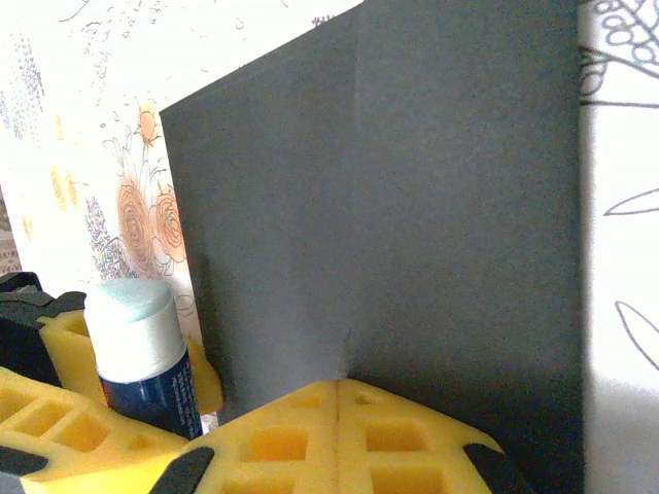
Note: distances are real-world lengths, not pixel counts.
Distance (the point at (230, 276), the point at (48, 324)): 72mm
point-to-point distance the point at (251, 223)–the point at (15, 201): 482mm
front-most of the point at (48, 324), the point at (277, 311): the point at (277, 311)
